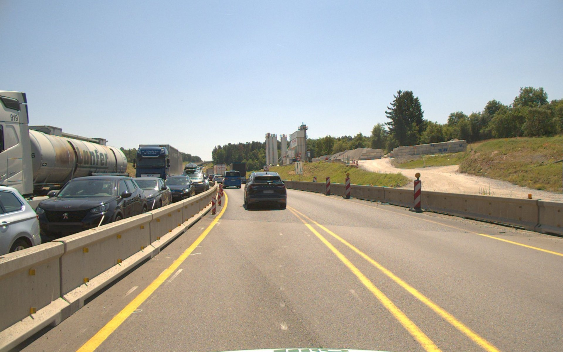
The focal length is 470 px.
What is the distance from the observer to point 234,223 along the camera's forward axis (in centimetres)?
1532

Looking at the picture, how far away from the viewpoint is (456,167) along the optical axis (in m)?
58.1

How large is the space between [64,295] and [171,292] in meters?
1.47

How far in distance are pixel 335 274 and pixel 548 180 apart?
35.5 meters

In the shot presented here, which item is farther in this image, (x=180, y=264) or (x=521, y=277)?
(x=180, y=264)

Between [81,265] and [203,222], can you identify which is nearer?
[81,265]

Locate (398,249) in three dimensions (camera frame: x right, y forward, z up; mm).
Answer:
(2324, 9828, -1504)

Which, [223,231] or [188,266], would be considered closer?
[188,266]

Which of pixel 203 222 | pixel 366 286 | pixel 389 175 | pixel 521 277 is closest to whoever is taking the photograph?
pixel 366 286

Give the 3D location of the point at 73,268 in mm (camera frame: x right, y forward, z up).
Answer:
(-2509, 5586, -1070)

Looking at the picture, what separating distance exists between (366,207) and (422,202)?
2.91 m

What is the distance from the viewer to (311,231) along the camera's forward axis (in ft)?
42.4

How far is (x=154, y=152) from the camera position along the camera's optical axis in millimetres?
39775

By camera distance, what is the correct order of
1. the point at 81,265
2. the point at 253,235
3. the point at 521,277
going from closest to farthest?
the point at 81,265
the point at 521,277
the point at 253,235

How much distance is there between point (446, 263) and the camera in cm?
808

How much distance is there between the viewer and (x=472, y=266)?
778 centimetres

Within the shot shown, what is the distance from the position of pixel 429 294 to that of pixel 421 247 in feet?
13.1

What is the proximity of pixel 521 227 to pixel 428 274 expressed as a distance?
7292mm

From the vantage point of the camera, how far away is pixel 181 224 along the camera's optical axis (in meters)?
12.5

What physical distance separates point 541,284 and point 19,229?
728 centimetres

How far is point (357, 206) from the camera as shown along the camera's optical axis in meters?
21.5

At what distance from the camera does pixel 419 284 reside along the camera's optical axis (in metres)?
6.68

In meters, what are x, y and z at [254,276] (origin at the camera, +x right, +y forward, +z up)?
(-0.48, 7.27, -1.51)
